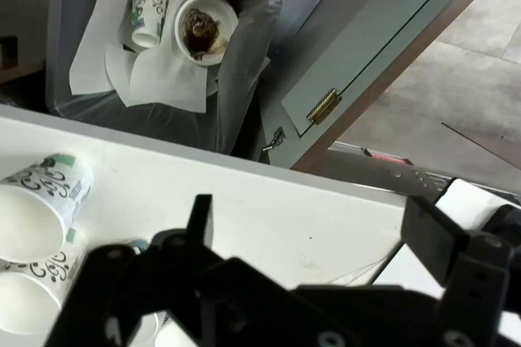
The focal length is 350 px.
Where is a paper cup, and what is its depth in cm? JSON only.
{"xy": [24, 208], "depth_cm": 32.6}
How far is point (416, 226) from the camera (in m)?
0.148
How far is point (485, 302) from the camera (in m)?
0.082
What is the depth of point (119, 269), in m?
0.101
